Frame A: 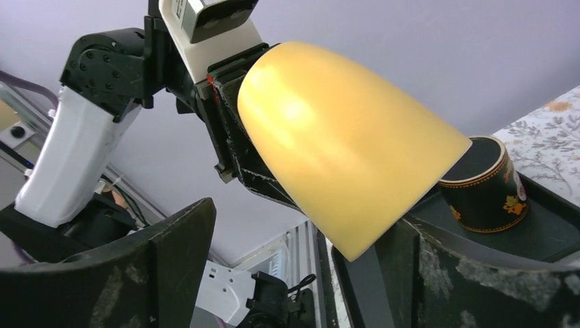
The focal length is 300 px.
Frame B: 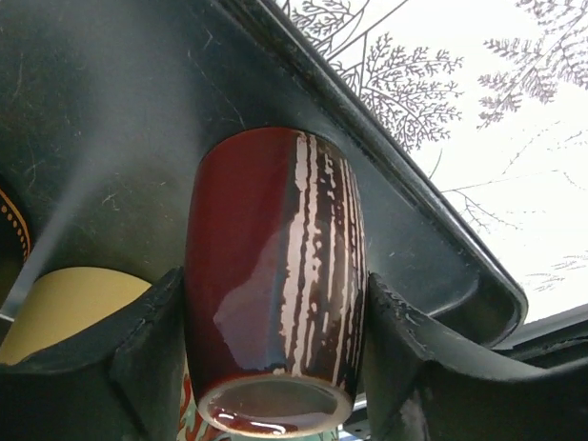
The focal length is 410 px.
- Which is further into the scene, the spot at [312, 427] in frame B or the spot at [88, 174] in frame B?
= spot at [88, 174] in frame B
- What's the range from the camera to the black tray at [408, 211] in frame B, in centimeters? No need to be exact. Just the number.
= 18
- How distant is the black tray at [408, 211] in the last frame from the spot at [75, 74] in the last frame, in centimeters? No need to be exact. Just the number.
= 14
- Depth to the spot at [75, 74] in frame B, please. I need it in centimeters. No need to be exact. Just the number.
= 13
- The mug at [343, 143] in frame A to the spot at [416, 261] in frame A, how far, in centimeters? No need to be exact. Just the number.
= 5
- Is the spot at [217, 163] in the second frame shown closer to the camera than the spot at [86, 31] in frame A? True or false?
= true
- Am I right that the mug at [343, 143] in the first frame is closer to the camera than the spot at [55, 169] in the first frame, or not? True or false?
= true
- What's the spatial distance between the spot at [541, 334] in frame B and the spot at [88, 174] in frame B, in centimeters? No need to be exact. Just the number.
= 28
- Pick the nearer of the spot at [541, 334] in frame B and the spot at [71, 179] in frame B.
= spot at [71, 179] in frame B
